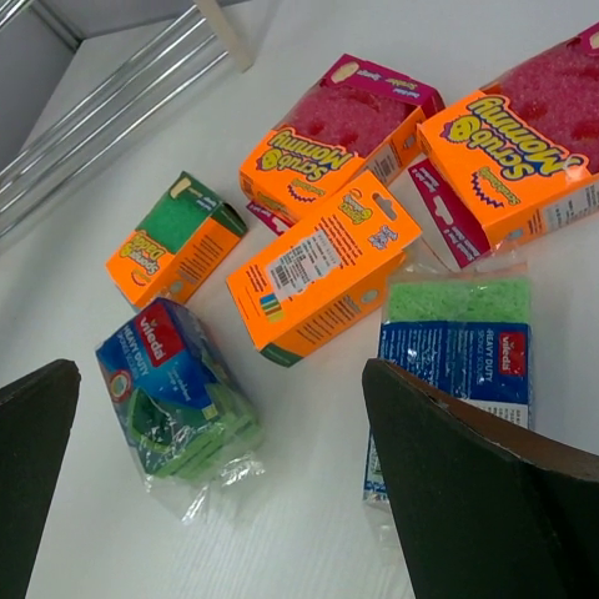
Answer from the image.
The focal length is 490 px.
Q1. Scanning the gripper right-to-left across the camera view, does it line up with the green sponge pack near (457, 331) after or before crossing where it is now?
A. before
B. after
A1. A. before

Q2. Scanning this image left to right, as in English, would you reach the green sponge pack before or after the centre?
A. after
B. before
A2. A. after

